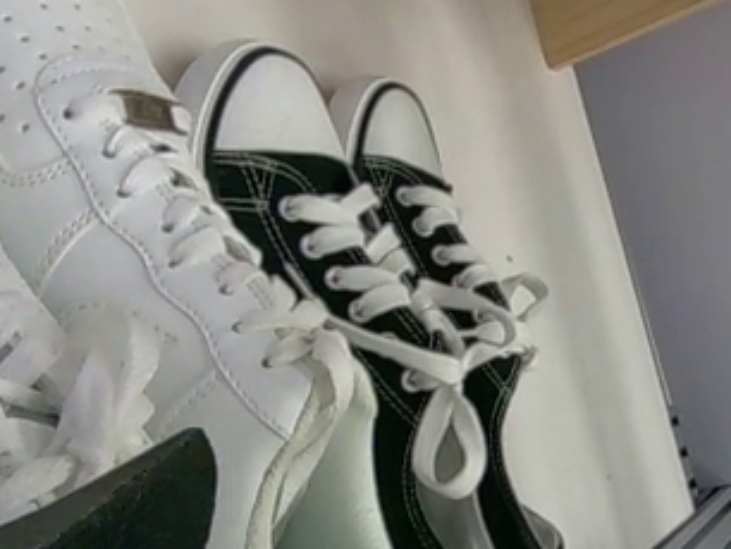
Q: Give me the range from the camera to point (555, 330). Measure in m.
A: Roughly 0.631 m from the viewpoint.
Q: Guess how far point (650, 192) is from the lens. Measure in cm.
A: It's about 86.2 cm away.
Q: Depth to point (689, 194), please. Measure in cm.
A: Roughly 84.1 cm from the viewpoint.
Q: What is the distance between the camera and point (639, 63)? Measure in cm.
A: 86.1 cm or so.
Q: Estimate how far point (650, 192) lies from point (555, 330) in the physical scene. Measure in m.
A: The distance is about 0.293 m.
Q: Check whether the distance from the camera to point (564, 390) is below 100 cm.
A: Yep
